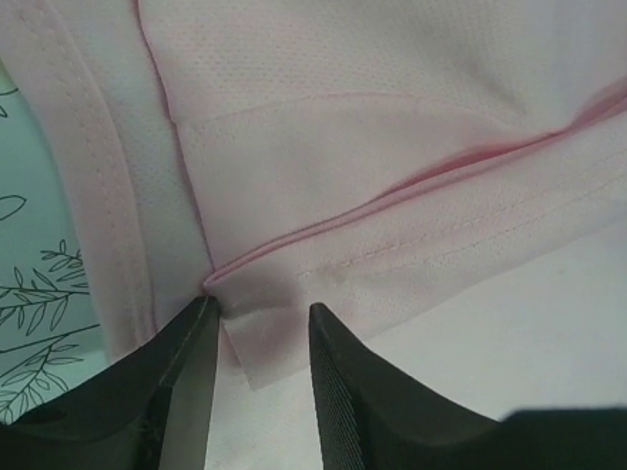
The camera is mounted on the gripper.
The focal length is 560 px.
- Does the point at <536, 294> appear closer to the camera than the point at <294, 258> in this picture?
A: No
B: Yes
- A: No
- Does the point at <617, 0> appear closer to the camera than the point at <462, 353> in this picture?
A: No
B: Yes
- B: Yes
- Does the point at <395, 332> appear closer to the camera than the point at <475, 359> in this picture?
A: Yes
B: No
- A: Yes
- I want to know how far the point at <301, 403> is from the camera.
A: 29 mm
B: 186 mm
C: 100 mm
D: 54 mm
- B: 186 mm
